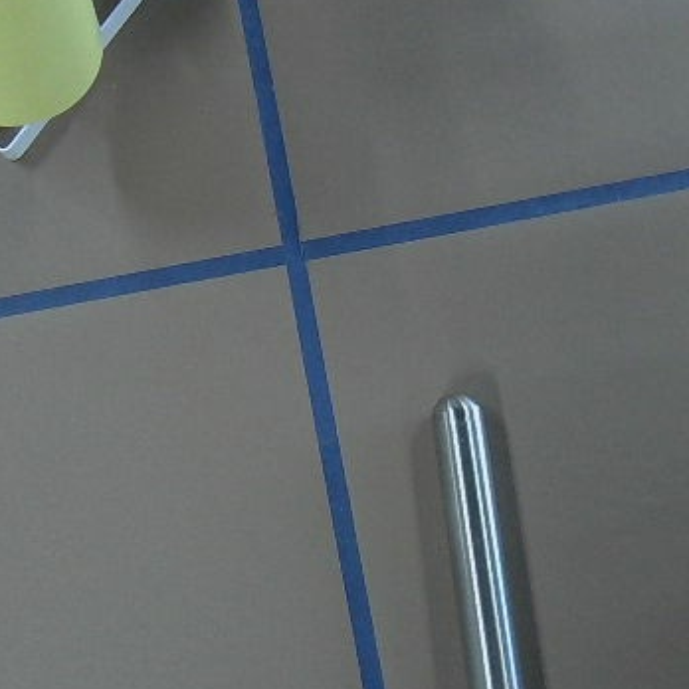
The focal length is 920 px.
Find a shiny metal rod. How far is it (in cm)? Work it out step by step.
Location: (482, 579)
Opposite edges: (459, 597), (510, 590)
Size in pixels = √((510 − 459)² + (597 − 590)²) = 51 px
Actual size ≈ 2.3 cm
Distance = focal length × actual size ÷ size in pixels = 920 × 2.3 ÷ 51 = 41.5 cm
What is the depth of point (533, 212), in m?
0.444
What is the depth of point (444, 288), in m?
0.442
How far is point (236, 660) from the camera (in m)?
0.430
